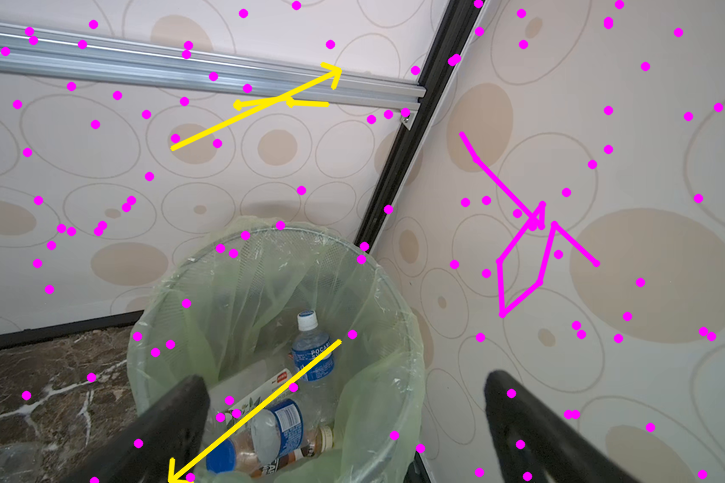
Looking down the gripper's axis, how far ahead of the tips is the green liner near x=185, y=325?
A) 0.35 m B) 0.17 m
B) 0.17 m
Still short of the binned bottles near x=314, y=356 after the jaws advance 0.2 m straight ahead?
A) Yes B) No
A) Yes
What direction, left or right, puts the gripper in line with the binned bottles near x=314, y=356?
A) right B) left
B) left
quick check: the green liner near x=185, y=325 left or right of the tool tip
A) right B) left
B) left
